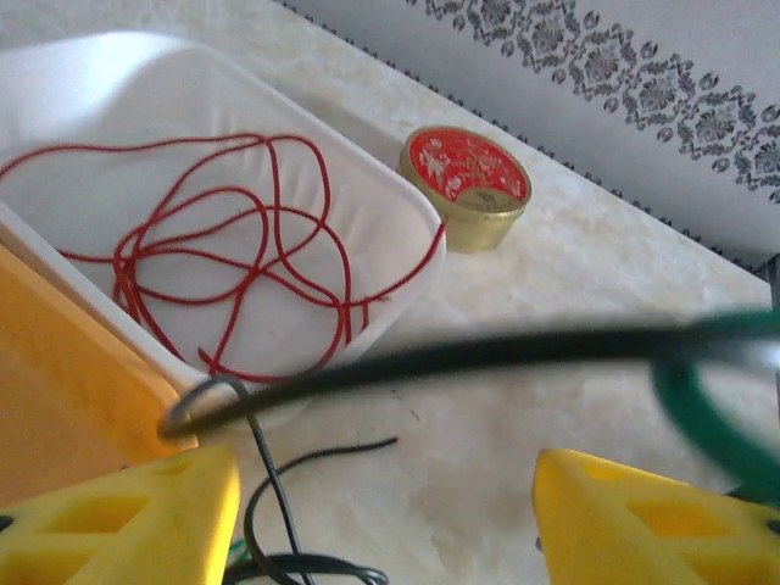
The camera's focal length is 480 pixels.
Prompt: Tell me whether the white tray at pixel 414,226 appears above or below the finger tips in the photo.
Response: Above

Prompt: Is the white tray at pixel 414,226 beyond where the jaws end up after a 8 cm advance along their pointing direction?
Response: Yep

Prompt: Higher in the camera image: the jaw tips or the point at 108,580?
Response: The jaw tips

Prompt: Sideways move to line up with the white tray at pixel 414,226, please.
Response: Right 16 mm

